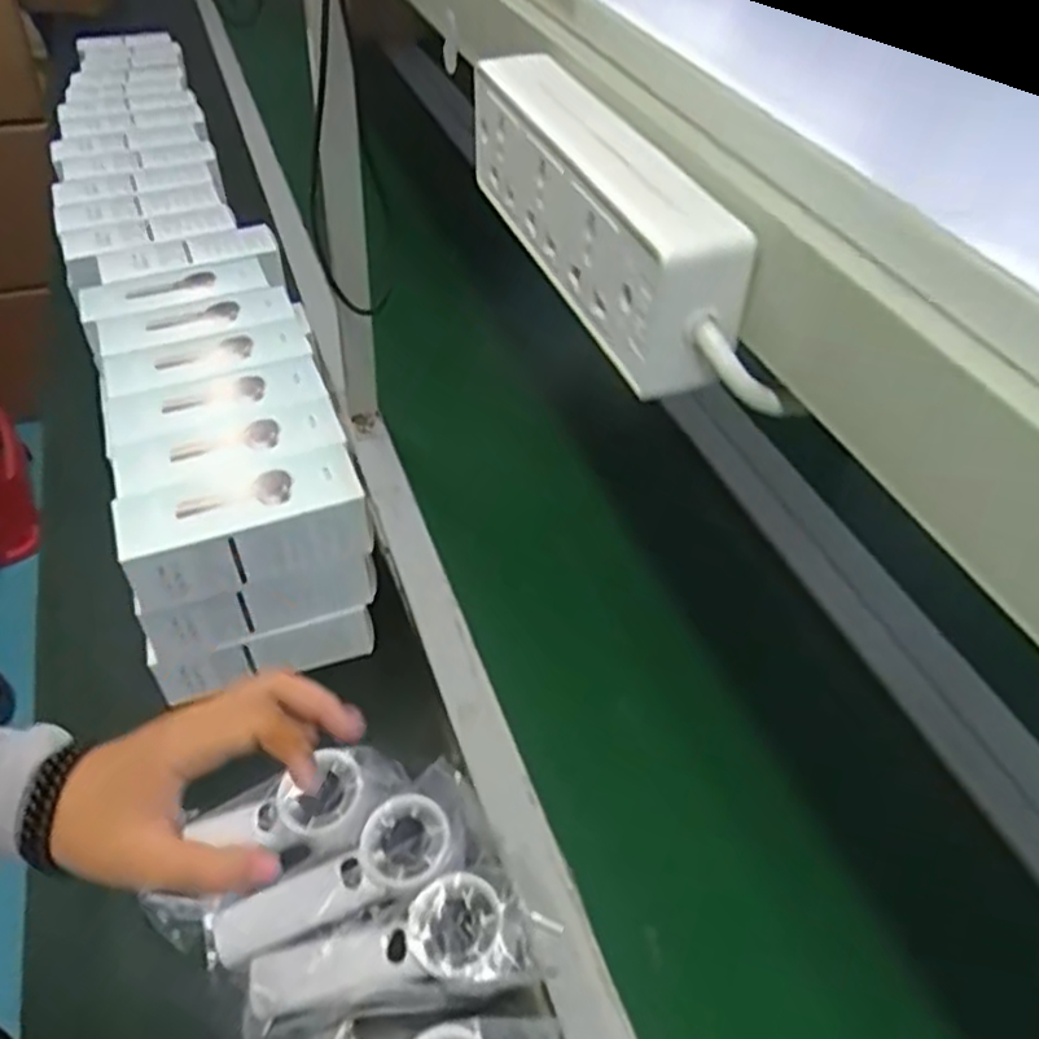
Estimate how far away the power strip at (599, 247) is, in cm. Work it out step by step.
Edges: (475, 67), (713, 379)
True span ≈ 13.8 cm
Span in the image = √((713 − 475)² + (379 − 67)²) = 392 px
Focal length ≈ 860 px
Distance = focal length × true span ÷ span in the image = 860 × 13.8 ÷ 392 = 30.3 cm
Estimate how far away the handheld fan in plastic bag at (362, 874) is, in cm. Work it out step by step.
Edges: (216, 965), (461, 798)
True span ≈ 18.6 cm
Span in the image = √((461 − 216)² + (965 − 798)²) = 297 px
Distance = focal length × true span ÷ span in the image = 860 × 18.6 ÷ 297 = 53.9 cm
